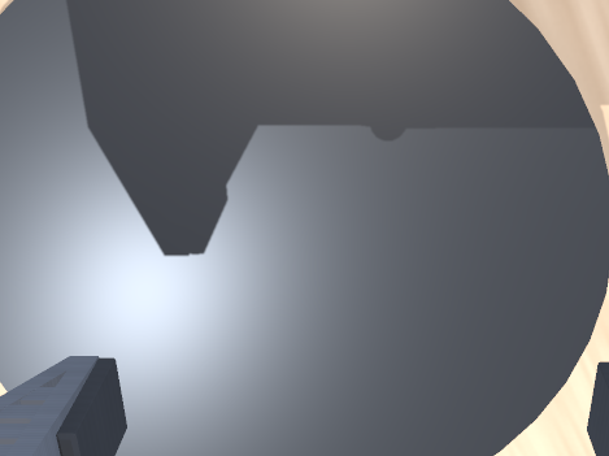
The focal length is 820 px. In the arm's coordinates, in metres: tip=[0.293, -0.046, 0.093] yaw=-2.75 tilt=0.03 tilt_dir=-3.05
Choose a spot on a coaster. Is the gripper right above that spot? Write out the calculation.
Coaster: pixel (279, 234)
Where the gripper would land: (358, 299)
Gap right in the picture ≈ -0.012 m
Gap up in the picture ≈ 0.012 m
Picture right, in the arm's axes = (cos(yaw), sin(yaw)) = (cos(-2.75), sin(-2.75)) = (-0.924, -0.382)
Picture up, in the arm's axes = (-sin(yaw), cos(yaw)) = (0.382, -0.924)
Move = gap right × picture right + gap up × picture up = -0.012 × (-0.924, -0.382) + 0.012 × (0.382, -0.924) = (0.016, -0.007) m
Target = tip + move = (0.293, -0.046) + (0.016, -0.007) = (0.309, -0.053) m
Length of the move = √(0.016² + (-0.007)²) = 0.017 m
Lined up (within 0.02 m)? 0.017 < 0.02, so yes
